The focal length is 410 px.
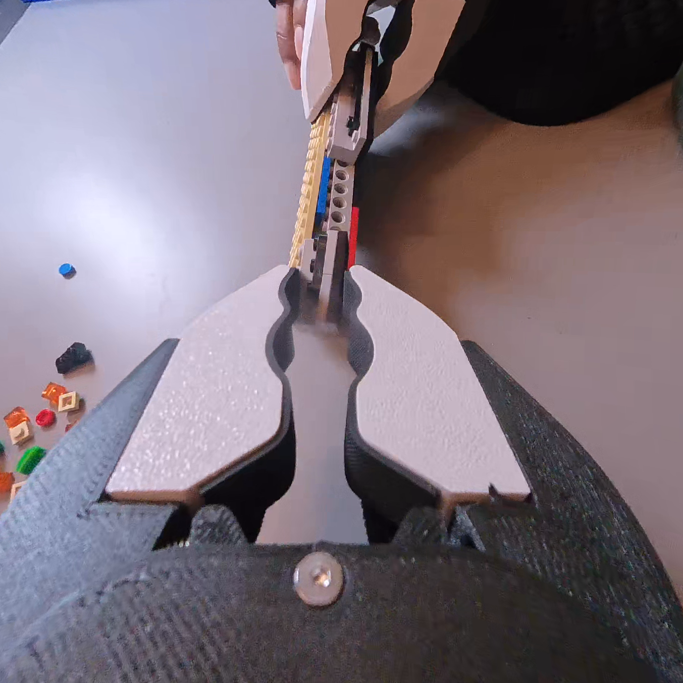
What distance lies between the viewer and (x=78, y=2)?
376 mm

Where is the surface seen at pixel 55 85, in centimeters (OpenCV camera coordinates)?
(-24.6, -22.0, 31.4)

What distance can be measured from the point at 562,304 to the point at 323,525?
14.5cm

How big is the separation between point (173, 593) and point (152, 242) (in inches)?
8.84

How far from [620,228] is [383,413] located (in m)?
0.200

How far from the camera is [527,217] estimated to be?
0.715 feet

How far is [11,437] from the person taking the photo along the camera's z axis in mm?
191

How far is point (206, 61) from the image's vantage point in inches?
12.14

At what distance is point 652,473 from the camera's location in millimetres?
166

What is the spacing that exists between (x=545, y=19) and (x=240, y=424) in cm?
33.0

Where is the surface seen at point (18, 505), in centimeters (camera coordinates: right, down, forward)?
(-4.9, 2.4, 6.1)

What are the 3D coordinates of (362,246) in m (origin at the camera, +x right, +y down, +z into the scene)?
(0.011, -0.053, 0.220)

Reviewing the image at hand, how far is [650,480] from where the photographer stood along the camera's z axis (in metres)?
0.165

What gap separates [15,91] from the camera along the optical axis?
31.7 centimetres

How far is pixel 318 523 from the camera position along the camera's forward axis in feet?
0.550

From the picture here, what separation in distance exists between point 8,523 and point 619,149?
302mm

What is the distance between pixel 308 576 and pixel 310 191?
14.7cm

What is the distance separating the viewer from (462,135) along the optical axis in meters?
0.248
